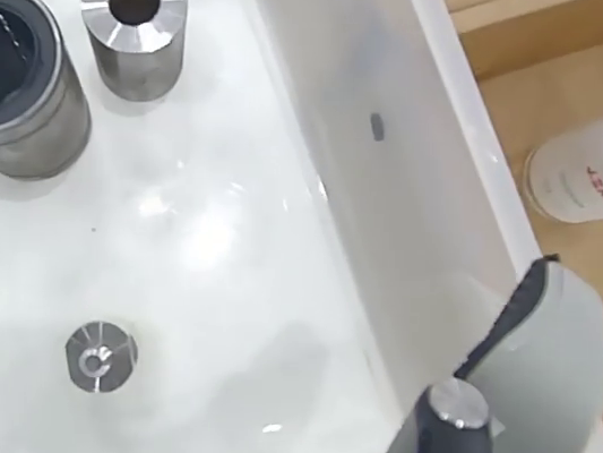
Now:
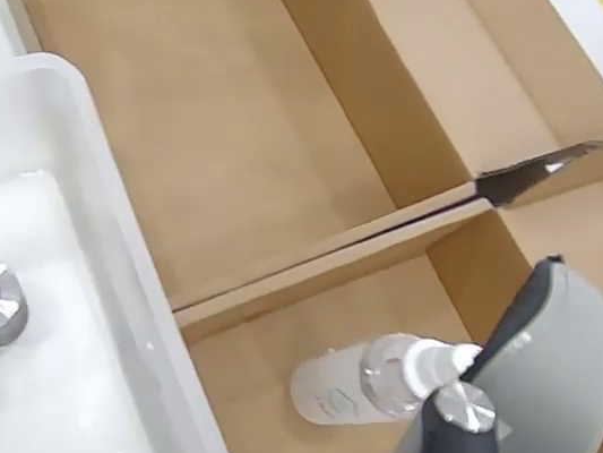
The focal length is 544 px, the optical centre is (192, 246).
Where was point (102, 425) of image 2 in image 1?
[278, 205]
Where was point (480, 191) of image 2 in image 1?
out of view
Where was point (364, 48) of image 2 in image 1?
out of view
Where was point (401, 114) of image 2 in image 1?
out of view
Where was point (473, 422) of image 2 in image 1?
on the gripper
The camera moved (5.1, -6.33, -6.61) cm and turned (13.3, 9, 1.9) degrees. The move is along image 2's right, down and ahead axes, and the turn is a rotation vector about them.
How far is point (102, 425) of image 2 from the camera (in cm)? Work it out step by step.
Same point in image 1: (278, 205)
Lens distortion: small
Corrected for the turn = (278, 205) rotated by (-13.3, -9, -1.9) degrees = (193, 331)
Parallax in y = 331 − 425 = -94 px
Pixels from centre = 331 − 246 = 85 px
Depth = (focal length × move down − pixels from centre × move ahead) ÷ parallax = (544 × (-6.33) − 85 × (-6.61)) ÷ (-94) = (-3443.52 − (-561.85)) ÷ (-94) = -2881.67 ÷ (-94) = 30.7 cm
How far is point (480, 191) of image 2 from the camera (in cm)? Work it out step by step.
Same point in image 1: out of view, so can't triangulate
Depth by eye ≈ 31.5 cm
